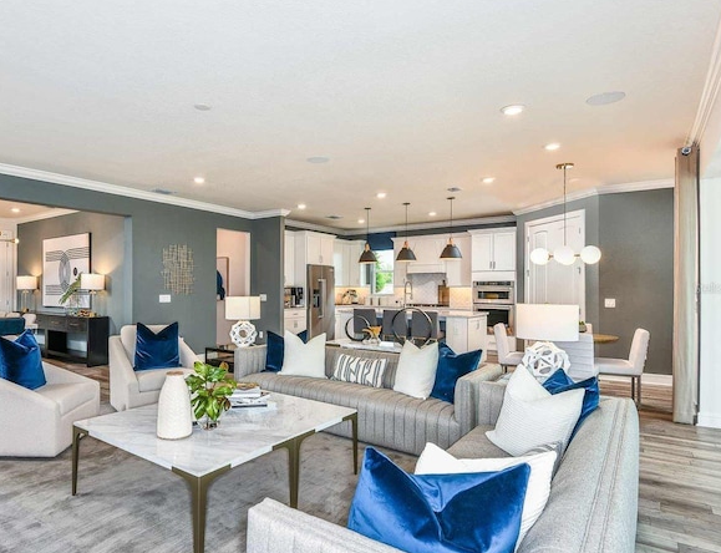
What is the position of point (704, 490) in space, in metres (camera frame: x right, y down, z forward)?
(2.17, 1.35, 2.91)

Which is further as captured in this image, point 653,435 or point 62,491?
point 653,435

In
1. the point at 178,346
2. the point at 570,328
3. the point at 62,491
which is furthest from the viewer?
the point at 178,346

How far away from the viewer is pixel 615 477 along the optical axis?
1.40m

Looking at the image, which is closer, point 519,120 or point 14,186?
point 519,120

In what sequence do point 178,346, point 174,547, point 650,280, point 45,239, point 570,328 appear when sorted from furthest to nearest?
1. point 45,239
2. point 650,280
3. point 178,346
4. point 570,328
5. point 174,547

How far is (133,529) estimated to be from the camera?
2315mm

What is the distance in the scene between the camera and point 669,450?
362 centimetres

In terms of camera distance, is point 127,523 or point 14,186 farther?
point 14,186

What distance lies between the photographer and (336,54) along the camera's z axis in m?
2.70

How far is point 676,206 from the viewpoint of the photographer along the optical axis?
14.4 ft

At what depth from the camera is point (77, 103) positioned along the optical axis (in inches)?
134

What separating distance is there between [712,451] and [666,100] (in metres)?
2.70

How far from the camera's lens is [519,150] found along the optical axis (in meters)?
4.56

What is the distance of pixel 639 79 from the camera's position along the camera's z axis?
3049mm

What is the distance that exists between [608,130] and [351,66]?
2467mm

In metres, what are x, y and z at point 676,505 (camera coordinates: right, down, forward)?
(1.86, 1.34, 2.70)

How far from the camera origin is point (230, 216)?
789 centimetres

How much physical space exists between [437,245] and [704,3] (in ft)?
23.4

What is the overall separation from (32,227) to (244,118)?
24.5 feet

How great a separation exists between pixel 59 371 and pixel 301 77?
3.24 meters

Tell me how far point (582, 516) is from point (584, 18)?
2330 mm

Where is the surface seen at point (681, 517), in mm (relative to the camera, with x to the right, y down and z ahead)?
(1788, 1342, 2560)
